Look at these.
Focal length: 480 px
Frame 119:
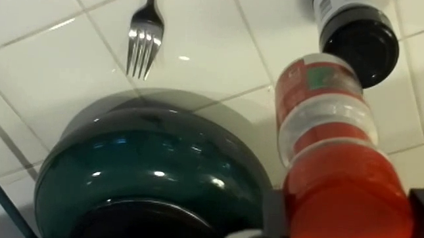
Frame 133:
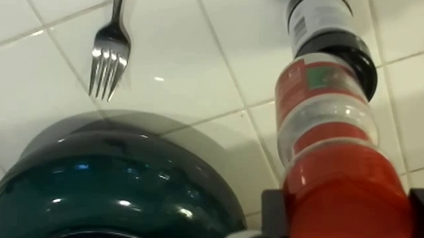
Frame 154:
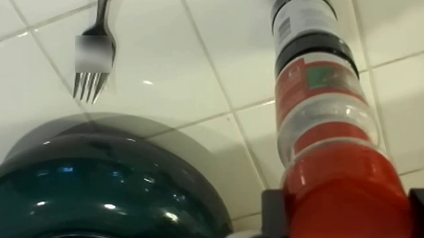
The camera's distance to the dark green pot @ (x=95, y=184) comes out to 35 cm.
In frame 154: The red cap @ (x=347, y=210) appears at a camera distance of 15 cm.
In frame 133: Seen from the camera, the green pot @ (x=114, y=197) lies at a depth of 35 cm.
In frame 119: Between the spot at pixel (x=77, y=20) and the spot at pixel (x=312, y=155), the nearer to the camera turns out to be the spot at pixel (x=312, y=155).
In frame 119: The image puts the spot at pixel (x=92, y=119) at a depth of 44 cm.
